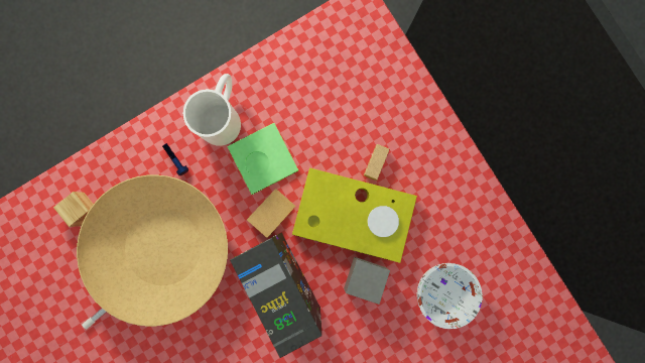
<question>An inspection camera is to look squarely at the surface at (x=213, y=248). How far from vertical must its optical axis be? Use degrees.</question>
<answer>39</answer>
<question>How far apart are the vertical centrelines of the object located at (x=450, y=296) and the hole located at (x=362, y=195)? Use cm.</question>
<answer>20.0</answer>
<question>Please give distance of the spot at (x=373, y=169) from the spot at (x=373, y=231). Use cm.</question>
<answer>9.6</answer>
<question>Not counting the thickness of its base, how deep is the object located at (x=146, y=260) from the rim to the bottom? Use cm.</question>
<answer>5.4</answer>
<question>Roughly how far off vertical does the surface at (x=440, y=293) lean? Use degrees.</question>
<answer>90</answer>
